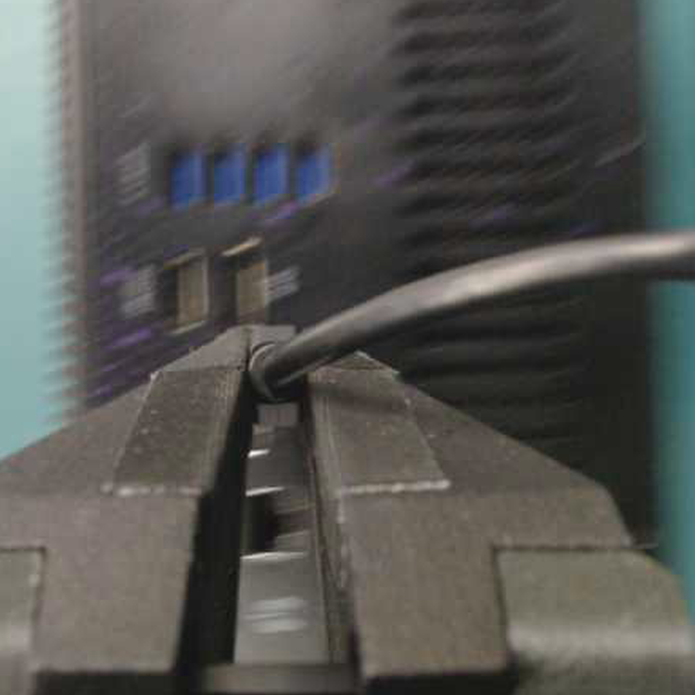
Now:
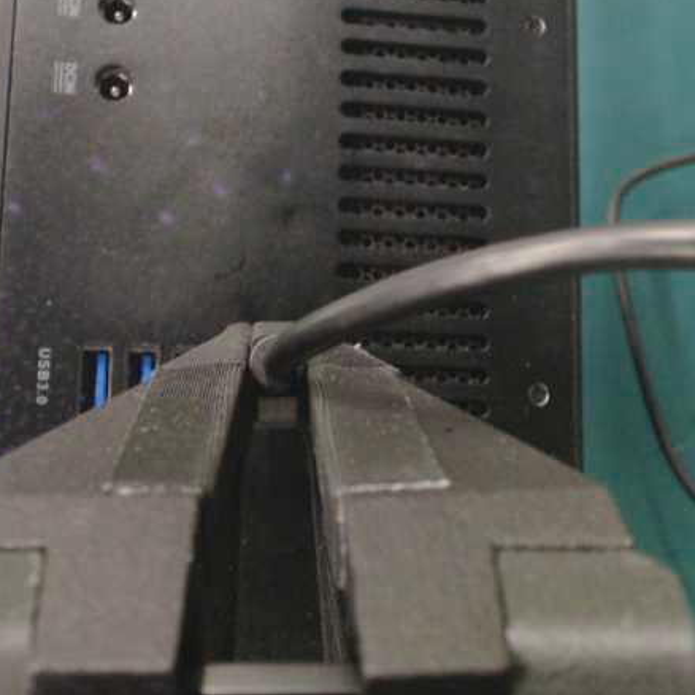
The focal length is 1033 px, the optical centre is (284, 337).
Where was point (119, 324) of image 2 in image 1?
[199, 154]
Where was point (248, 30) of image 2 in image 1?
out of view
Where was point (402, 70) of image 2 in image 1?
out of view
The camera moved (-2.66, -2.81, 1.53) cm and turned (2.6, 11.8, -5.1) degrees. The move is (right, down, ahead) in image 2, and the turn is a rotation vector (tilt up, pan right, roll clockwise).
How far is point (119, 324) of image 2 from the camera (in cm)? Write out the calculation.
Match in image 1: (199, 154)
Lens distortion: small
Corrected for the turn = (199, 154) rotated by (-2.6, -11.8, 5.1) degrees = (-5, 179)
Disparity in y = 179 - 324 = -145 px
Pixels from centre = 179 - 337 = -158 px
Depth = (focal length · move down - pixels from centre · move ahead) / disparity = (1033 · (-2.81) - (-158) · 1.53) / (-145) = (-2902.73 - (-241.74)) / (-145) = -2660.99 / (-145) = 18.4 cm
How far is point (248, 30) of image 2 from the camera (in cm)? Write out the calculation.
Match in image 1: out of view, so can't triangulate
Depth by eye ≈ 18.9 cm
